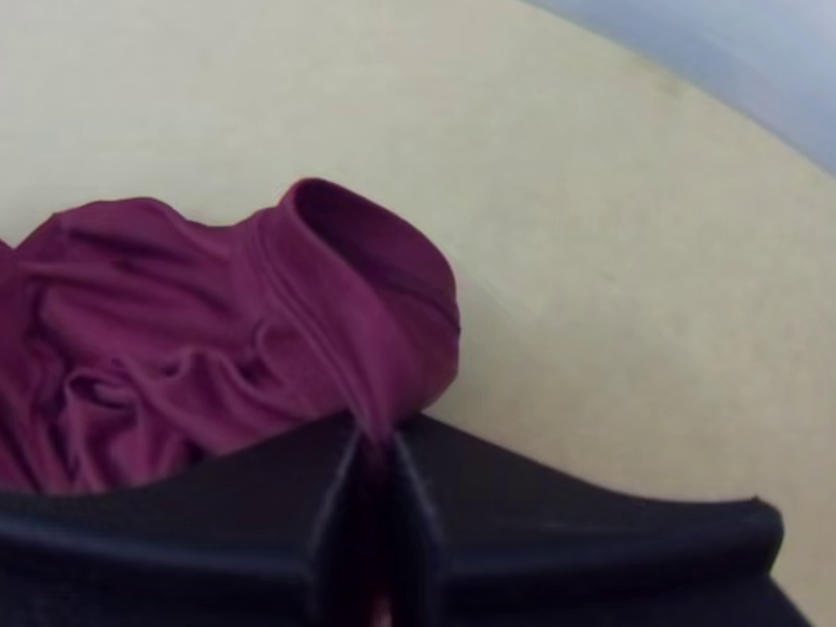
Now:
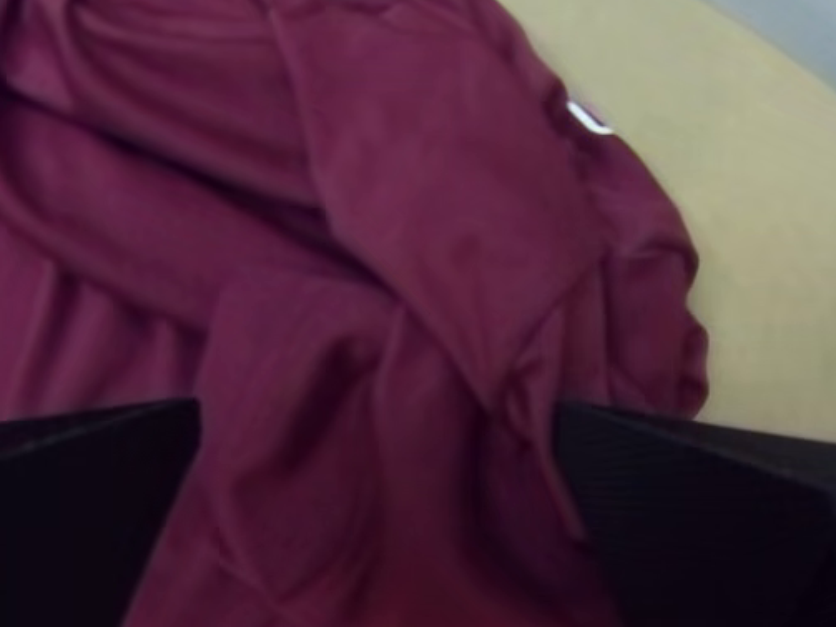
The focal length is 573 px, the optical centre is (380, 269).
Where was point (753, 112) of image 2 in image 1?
[788, 217]
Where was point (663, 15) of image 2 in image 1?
[722, 136]
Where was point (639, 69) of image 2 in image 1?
[701, 183]
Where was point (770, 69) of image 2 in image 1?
[804, 179]
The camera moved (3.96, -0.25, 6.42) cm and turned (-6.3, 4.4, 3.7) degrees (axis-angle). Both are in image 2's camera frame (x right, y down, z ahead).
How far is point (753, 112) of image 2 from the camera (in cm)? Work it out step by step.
Same point in image 1: (788, 217)
Lens distortion: too large to triangulate
Depth by eye ≈ 21.2 cm
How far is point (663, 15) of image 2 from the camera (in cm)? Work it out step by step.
Same point in image 1: (722, 136)
Lens distortion: too large to triangulate
Depth by eye ≈ 22.8 cm
